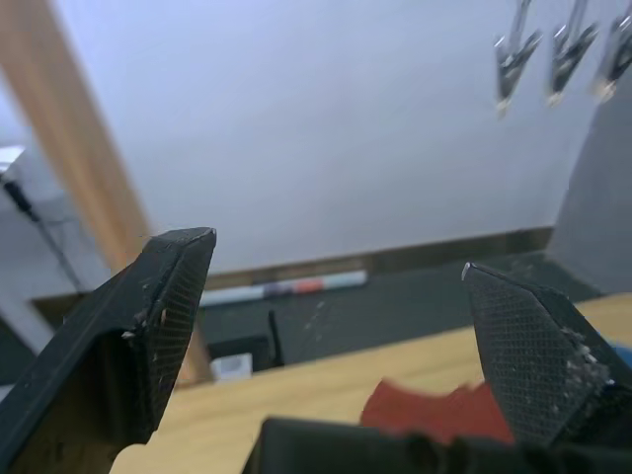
Q: Camera-to-point x=487, y=270 range (inches)? Leave out the unit.
A: 3.9
Q: what depth is point x=169, y=384 at
[inches] Leave out the unit.
A: 2.9
Q: which of point x=413, y=459 and point x=21, y=200 does the camera see from farther away
A: point x=21, y=200
Q: How much is the distance from point x=413, y=459 to point x=169, y=384 (inches)? Leave out the unit.
A: 1.8
Q: If you stretched a string from point x=81, y=446 straight to point x=21, y=200, how long would it be (inches)? Leave out the unit.
A: 39.8
Q: Please report the distance between the lens and point x=526, y=356. [inches] Leave out the unit.
A: 3.0
Q: For this image, determine the depth of point x=564, y=384. [inches] Leave out the unit.
A: 2.6
Q: How far would I have to move to get from point x=564, y=384 to point x=526, y=356 in a straight line (inches)? Leave out the unit.
A: 0.4
